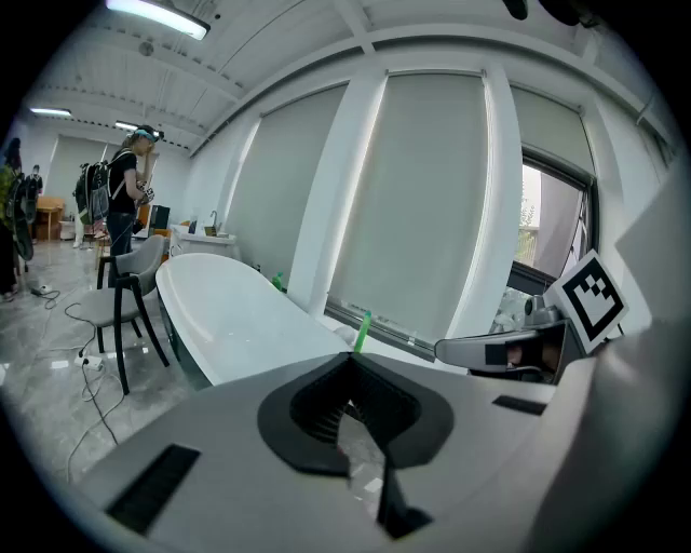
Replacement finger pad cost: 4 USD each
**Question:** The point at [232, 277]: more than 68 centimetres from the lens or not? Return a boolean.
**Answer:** true

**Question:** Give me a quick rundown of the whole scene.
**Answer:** It's a fisheye view of a bright white room with a shiny tiled floor and tall windows, mostly covered by grey blinds. A long white table runs away from the camera with a grey chair beside it, and some people are standing at the far left, one wearing a backpack. Grey gripper hardware with black parts fills the bottom of the frame.

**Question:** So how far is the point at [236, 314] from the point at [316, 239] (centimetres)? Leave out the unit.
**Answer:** 79.5

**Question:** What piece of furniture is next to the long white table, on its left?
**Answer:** a grey chair with dark legs

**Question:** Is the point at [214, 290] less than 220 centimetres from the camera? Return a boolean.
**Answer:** true

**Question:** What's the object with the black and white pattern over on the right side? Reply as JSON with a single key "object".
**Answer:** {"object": "square fiducial marker"}

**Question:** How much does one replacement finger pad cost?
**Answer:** One replacement finger pad costs 4 USD.

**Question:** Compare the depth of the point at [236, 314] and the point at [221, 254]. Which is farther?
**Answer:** point at [221, 254]

